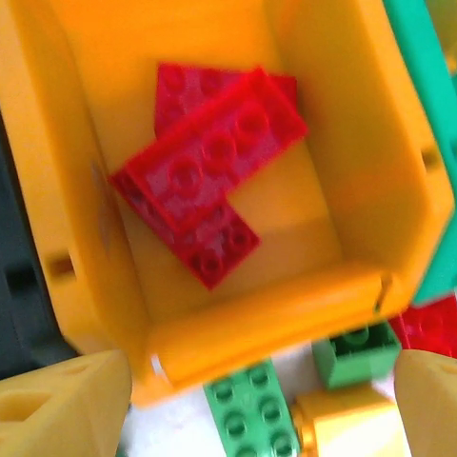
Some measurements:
From the camera's spot, on which side of the green block at (251, 416) should I tell someone to look for the red lego at (433, 327), right or left?

right

To slide the red lego at (433, 327) horizontally in the image until it touches the green block at (251, 416), which way does the red lego at (433, 327) move, left or right?

left

Scanning this photo from bottom to top, which of the green block at (251, 416) or the red lego at (433, 327) do you reach last?

the red lego

